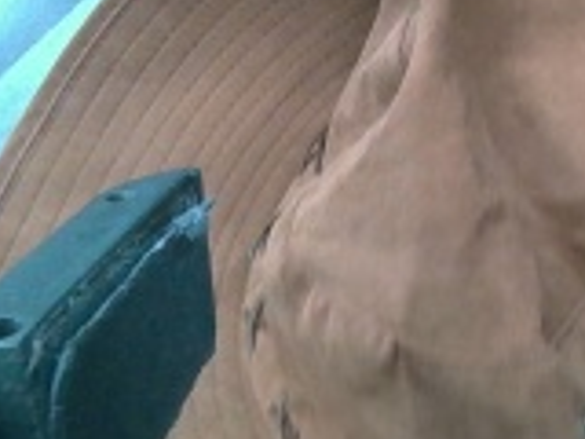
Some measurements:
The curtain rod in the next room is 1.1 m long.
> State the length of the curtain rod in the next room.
1.1 m
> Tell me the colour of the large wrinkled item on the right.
It is a tan brown.
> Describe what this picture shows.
A close-up of a brown sun hat with a stitched brim and wrinkled crown, with a dark gripper finger at the lower left.
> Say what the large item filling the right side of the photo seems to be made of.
It seems to be made of soft fabric.
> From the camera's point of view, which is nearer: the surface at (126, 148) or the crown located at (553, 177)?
crown located at (553, 177)
